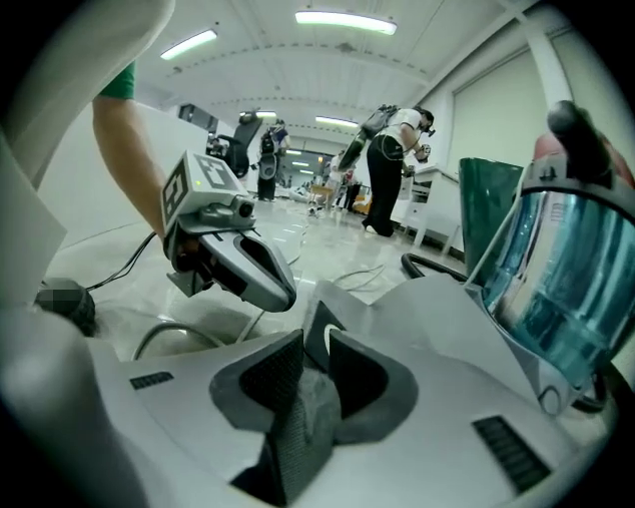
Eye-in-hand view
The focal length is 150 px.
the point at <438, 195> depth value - 116.4 cm.
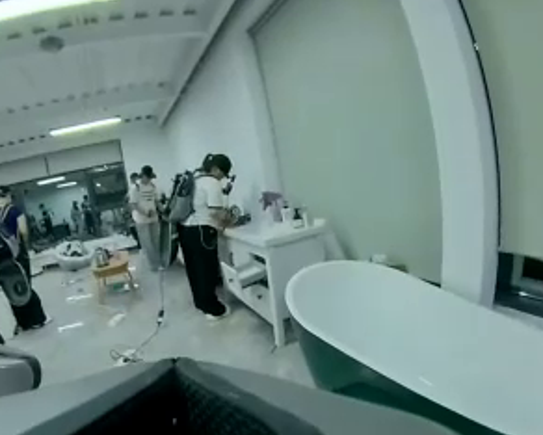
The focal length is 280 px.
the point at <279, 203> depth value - 229.7 cm.
